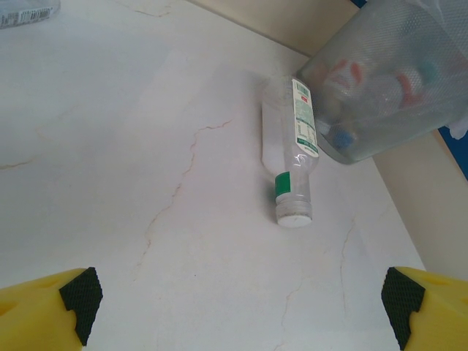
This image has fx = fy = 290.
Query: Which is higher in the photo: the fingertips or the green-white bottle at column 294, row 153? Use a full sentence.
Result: In the photo, the green-white bottle at column 294, row 153 appears higher than the fingertips.
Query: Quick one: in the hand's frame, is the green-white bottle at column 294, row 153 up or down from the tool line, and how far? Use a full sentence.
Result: The up/down offset of the green-white bottle at column 294, row 153 from the tool axis, in gripper coordinates, is 0.05 metres down.
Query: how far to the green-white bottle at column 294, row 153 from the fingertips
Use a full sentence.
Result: The Euclidean distance from the gripper fingertips to the green-white bottle at column 294, row 153 is 0.26 metres.
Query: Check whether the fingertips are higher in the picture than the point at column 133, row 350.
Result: Yes.
